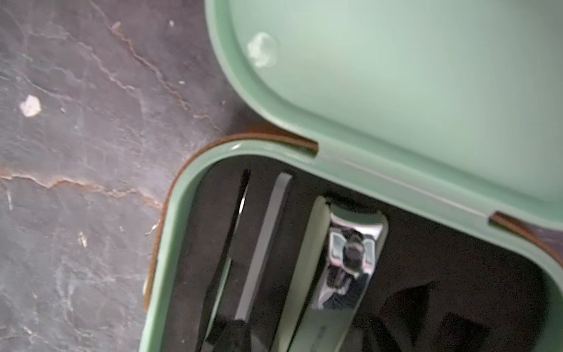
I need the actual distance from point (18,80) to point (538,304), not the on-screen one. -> About 17.6 centimeters apart.
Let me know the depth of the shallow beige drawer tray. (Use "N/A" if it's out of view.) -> N/A
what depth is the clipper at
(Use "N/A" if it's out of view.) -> It's about 9.1 centimeters away.
